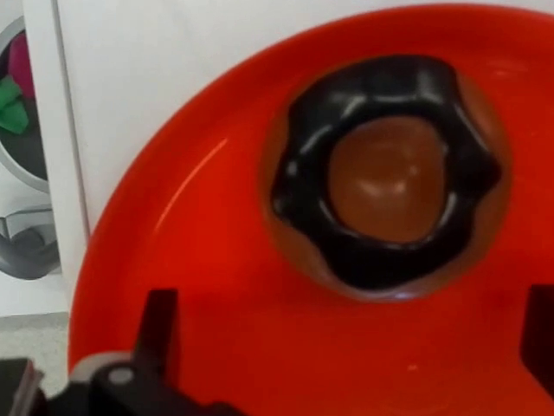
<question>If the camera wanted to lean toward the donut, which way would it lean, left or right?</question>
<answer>right</answer>
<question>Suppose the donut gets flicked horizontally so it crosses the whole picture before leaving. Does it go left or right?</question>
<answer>left</answer>
